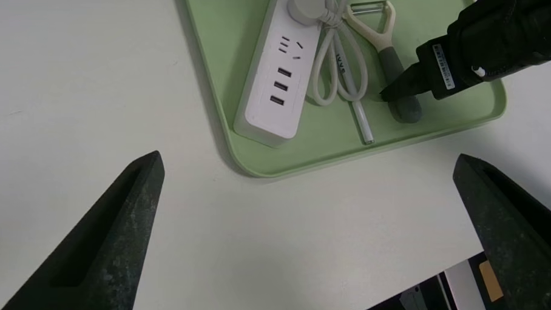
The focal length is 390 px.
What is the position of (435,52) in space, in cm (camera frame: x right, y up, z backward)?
(13.9, 8.9, -34.3)

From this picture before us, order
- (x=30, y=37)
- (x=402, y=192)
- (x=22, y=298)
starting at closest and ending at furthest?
(x=22, y=298), (x=30, y=37), (x=402, y=192)

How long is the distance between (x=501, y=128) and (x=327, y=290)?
12.79 inches

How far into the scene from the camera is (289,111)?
33.6 cm

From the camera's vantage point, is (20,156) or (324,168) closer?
(20,156)

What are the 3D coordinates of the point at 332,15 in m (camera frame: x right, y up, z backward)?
(0.052, 0.127, -0.366)

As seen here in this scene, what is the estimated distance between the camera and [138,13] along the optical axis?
1.112 feet

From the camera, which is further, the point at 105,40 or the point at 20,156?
the point at 105,40

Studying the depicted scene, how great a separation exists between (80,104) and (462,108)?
41.0cm

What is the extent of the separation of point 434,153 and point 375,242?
0.438ft

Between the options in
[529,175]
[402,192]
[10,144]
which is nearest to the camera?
[10,144]

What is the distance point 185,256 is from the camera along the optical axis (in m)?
0.305

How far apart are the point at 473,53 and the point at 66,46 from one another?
1.072 feet

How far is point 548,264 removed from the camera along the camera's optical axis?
0.264 feet

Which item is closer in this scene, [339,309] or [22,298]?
[22,298]

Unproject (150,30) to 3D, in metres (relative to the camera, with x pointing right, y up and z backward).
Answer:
(-0.106, 0.105, -0.339)

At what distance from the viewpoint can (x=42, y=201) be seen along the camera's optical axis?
27.5cm

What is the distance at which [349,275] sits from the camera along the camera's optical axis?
358 mm

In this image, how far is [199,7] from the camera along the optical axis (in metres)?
0.361

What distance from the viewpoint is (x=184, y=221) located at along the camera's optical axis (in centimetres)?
31.1

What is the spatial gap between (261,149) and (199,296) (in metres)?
0.134

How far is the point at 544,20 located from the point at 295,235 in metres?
0.248

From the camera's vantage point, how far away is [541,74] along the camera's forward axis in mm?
559
